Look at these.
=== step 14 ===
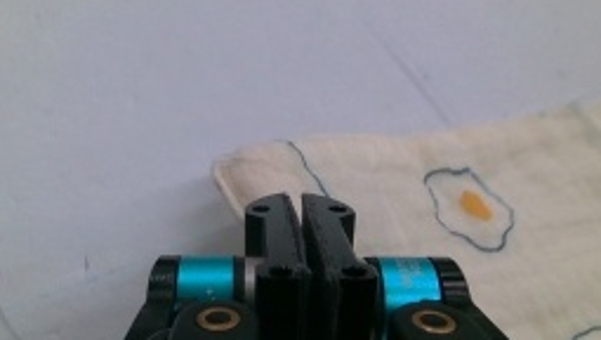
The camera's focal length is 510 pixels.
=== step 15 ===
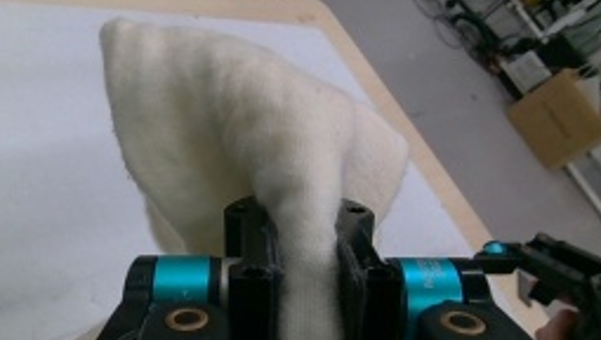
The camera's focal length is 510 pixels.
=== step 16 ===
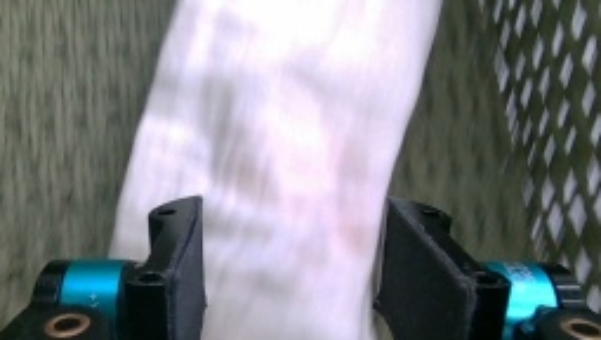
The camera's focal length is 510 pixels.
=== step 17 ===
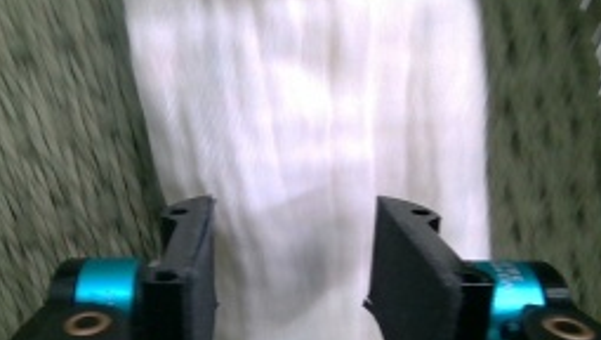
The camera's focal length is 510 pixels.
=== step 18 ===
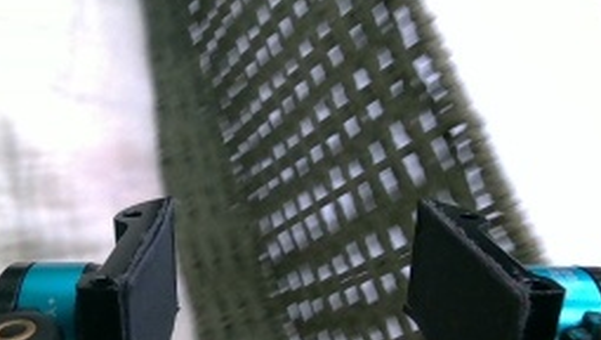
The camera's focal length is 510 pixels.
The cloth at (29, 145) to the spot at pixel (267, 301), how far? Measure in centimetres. Just about 11.3 centimeters.
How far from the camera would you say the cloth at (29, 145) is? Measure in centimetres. About 18.5 centimeters from the camera.
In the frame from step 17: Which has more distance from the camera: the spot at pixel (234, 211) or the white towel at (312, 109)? The more distant is the white towel at (312, 109).
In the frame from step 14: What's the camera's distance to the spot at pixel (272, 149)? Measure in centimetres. It's 15.5 centimeters away.
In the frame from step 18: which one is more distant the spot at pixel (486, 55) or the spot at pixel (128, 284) The spot at pixel (486, 55) is the farther one.
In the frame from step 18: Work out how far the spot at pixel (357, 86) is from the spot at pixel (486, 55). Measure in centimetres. My estimate is 29.8 centimeters.
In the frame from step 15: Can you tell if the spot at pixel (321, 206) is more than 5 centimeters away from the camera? Yes.
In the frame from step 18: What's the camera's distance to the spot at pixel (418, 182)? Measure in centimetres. Estimated at 15.6 centimeters.
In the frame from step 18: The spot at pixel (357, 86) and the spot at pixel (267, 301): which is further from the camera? Farther: the spot at pixel (267, 301)
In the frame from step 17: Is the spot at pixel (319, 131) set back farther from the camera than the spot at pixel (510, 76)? No.
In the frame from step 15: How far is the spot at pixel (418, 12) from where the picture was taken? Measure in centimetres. About 322.8 centimeters.
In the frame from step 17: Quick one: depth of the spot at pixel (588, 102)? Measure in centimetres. The spot at pixel (588, 102) sits about 15.8 centimeters away.
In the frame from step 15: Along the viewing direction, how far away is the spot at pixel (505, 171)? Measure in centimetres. Roughly 267.7 centimeters.
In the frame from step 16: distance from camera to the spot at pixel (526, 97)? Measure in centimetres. Roughly 19.5 centimeters from the viewpoint.
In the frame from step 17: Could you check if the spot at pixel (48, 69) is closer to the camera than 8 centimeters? No.
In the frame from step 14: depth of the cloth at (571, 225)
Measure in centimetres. Roughly 16.4 centimeters.
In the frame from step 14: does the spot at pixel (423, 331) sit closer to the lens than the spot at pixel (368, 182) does Yes.
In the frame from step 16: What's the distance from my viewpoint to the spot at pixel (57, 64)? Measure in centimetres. The spot at pixel (57, 64) sits about 16.1 centimeters away.
